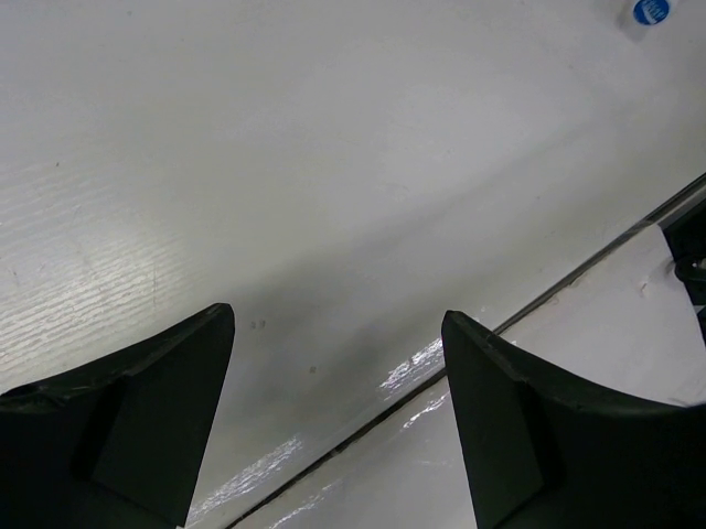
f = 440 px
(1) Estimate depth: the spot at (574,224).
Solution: 32.3 cm
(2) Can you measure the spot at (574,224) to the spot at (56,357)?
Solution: 33.7 cm
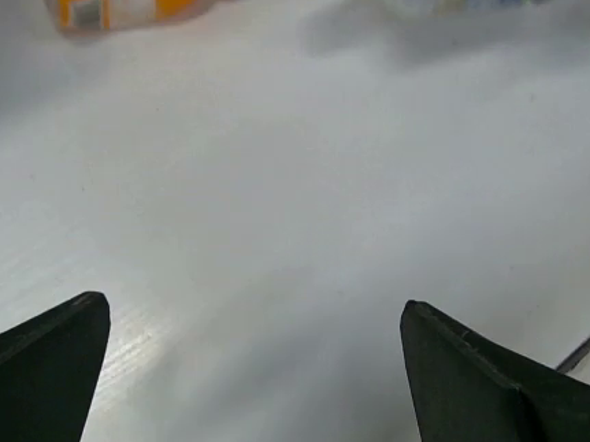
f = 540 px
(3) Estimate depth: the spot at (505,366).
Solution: 9.5 cm
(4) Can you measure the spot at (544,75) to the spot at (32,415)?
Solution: 36.8 cm
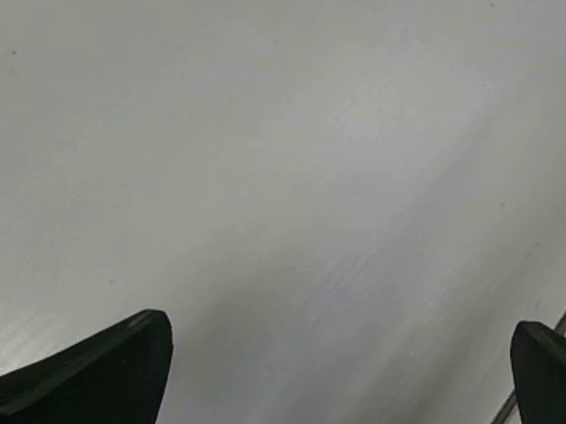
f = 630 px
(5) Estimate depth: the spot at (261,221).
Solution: 27.4 cm
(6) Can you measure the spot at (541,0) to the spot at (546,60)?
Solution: 3.9 cm
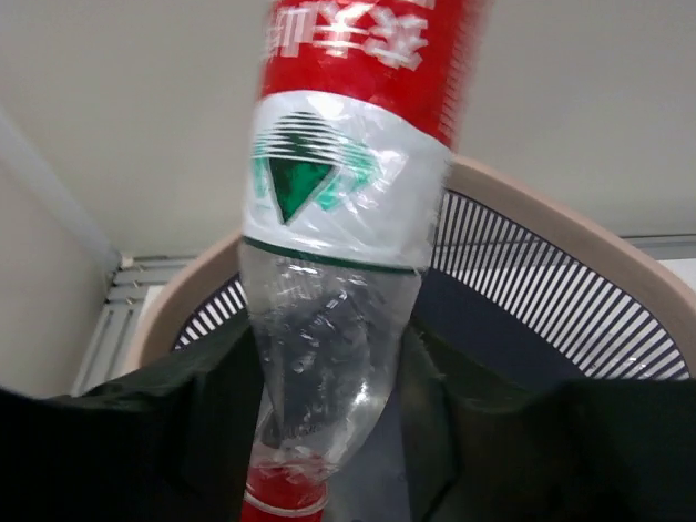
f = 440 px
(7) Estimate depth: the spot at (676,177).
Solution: 53.0 cm
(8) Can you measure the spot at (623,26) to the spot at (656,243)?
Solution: 34.0 cm
